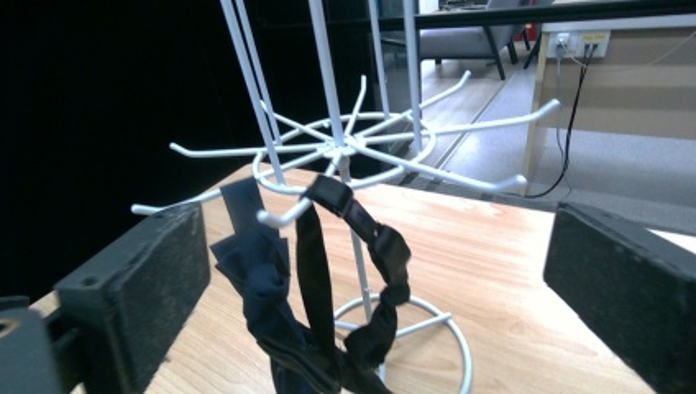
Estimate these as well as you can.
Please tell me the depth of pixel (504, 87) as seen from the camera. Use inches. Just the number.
110.2
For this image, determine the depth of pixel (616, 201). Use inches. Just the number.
57.9
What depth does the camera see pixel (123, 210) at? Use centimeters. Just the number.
112.6
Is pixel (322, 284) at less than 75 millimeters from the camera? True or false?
False
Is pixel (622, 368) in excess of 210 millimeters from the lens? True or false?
True
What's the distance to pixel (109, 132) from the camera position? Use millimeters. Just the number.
1049
